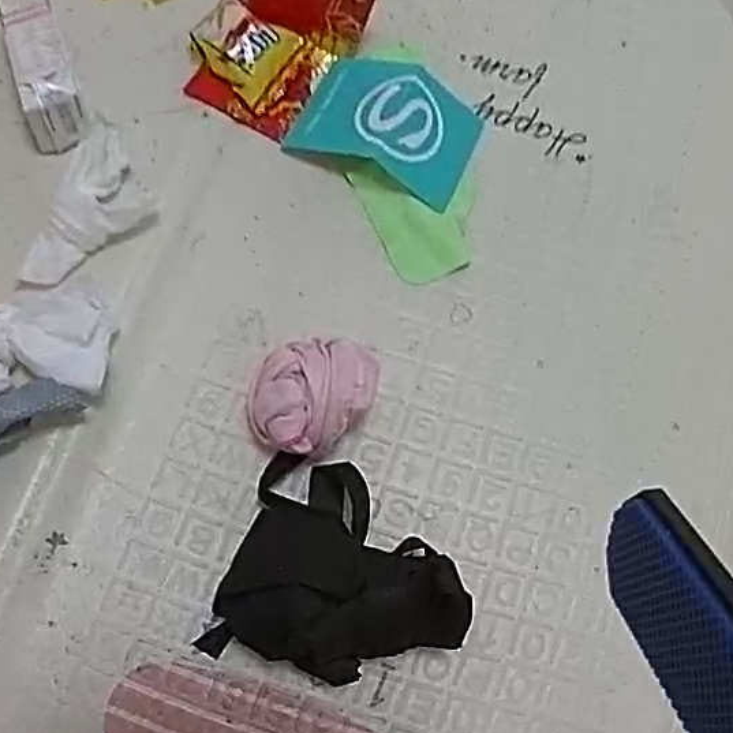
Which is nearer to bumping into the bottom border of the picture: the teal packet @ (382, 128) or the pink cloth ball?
the pink cloth ball

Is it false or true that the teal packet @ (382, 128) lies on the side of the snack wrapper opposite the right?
false

